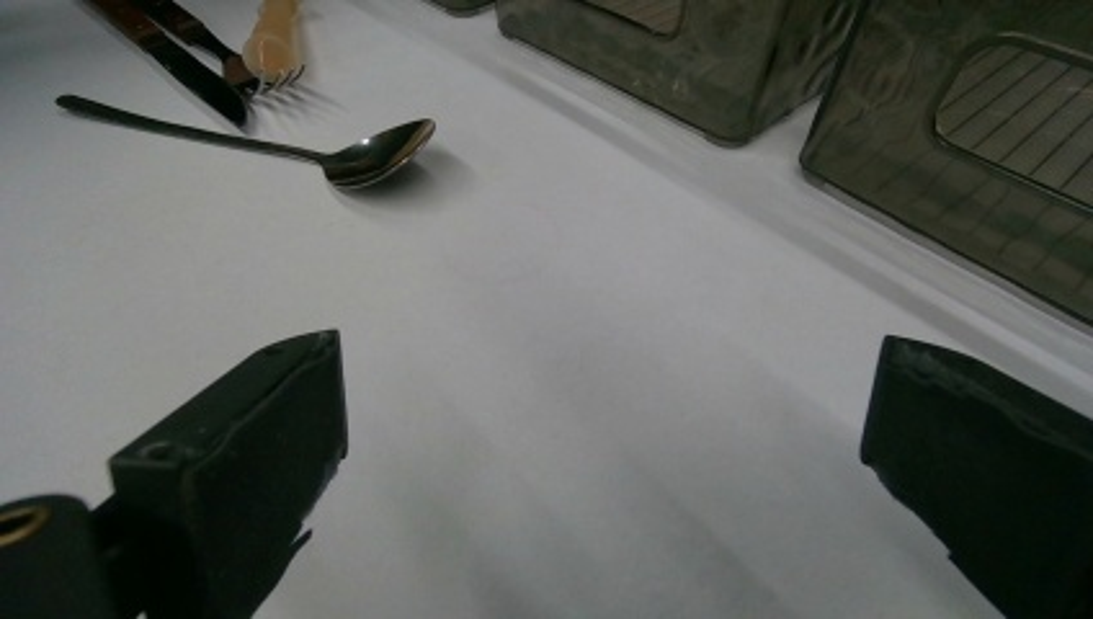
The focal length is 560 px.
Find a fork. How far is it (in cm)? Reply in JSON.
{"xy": [271, 47], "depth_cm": 24.5}
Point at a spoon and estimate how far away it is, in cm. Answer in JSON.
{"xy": [362, 163], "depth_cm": 20.1}
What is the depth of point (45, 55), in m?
0.277
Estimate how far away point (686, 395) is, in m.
0.146
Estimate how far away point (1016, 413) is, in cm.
6.4
